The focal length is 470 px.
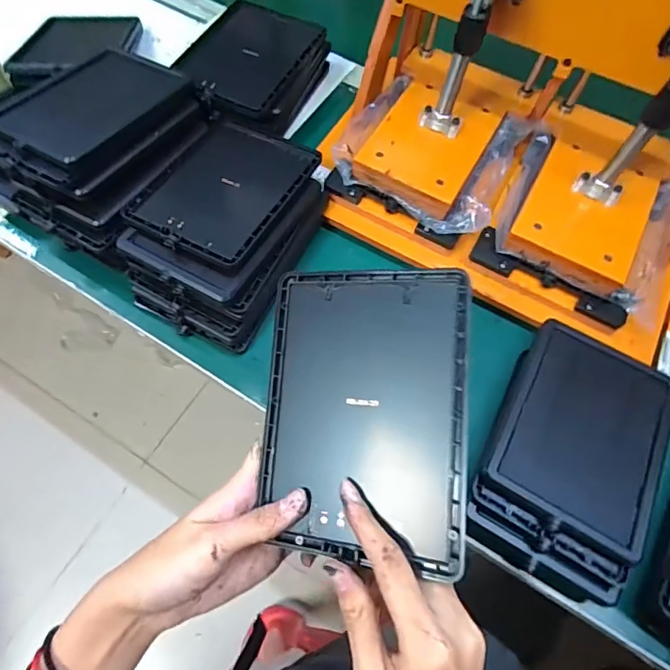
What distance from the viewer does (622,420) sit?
15.61 inches

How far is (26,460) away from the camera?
1206mm

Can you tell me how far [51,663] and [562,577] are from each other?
0.335 metres

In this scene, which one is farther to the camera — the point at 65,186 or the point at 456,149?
the point at 456,149

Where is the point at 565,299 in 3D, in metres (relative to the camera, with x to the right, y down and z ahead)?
(0.206, -0.033, 0.438)

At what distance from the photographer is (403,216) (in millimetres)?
459

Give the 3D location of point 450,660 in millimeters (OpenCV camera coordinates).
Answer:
(52, 147, 225)

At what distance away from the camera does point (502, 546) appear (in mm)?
366

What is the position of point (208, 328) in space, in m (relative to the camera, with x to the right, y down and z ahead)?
(-0.112, -0.007, 0.413)

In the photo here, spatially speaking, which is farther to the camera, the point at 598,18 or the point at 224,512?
the point at 598,18

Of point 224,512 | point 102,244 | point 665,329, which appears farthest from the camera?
point 665,329

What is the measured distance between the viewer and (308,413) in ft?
0.942

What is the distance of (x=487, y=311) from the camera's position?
18.03 inches

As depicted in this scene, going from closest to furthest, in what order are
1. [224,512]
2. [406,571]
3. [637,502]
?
[406,571]
[224,512]
[637,502]

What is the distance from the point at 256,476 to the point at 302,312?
0.104 m

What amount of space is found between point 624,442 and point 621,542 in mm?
78

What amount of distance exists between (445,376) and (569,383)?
19.3 centimetres

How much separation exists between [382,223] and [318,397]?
0.783 ft

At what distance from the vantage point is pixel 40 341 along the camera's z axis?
1189 millimetres

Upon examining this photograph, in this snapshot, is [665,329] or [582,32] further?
[665,329]

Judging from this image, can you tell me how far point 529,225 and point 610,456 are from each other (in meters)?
0.201

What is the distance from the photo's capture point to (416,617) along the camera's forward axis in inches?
9.08

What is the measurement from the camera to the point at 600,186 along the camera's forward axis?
0.442 m
